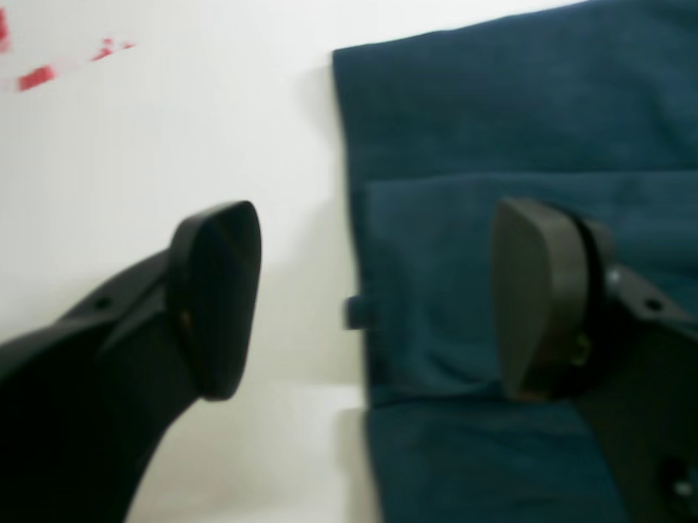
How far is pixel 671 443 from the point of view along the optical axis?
0.211 feet

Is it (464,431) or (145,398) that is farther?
(464,431)

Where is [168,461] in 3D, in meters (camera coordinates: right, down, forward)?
(-0.080, 0.090, 0.215)

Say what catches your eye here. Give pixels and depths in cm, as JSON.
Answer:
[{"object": "t-shirt", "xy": [601, 74], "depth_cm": 14.8}, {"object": "red tape", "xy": [38, 79], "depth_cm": 24.4}]

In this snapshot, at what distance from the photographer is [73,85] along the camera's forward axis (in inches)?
9.31

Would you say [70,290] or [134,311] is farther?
[70,290]

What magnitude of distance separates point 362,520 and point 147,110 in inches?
7.88

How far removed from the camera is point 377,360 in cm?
17.8

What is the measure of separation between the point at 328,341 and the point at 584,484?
4.14 inches

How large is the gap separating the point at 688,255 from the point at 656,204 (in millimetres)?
18

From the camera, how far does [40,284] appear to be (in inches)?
9.60

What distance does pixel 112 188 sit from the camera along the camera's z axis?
8.98 inches

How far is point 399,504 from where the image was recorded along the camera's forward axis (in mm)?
171

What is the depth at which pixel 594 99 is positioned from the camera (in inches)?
5.88

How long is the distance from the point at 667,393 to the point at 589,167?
0.107 meters

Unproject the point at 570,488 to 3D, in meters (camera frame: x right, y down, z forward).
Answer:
(0.076, 0.078, 0.154)

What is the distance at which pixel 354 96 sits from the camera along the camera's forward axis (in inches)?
7.06
